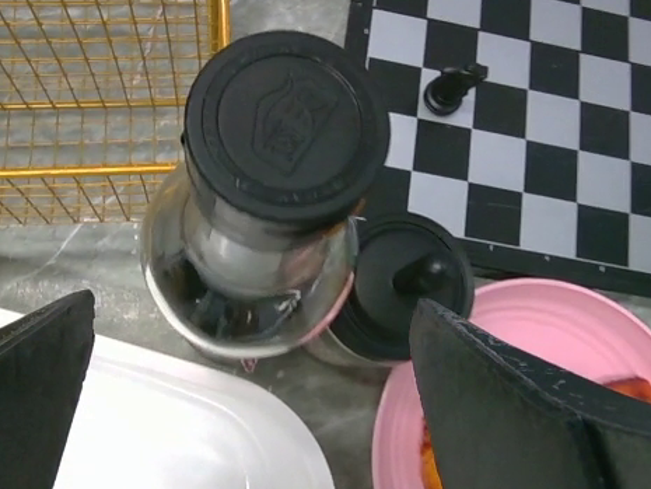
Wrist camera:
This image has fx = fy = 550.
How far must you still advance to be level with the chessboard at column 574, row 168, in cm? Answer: Close to 17.5 cm.
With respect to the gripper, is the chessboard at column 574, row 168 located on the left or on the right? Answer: Right for the chessboard at column 574, row 168.
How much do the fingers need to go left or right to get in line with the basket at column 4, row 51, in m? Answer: 0.165 m to the left, approximately.
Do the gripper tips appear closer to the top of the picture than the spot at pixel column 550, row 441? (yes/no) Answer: Yes.
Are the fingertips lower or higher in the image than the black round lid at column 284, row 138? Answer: In the image, the fingertips appear lower than the black round lid at column 284, row 138.
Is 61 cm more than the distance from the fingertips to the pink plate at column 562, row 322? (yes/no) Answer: Yes.
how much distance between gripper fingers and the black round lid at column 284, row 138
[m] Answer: About 0.077 m from the black round lid at column 284, row 138.
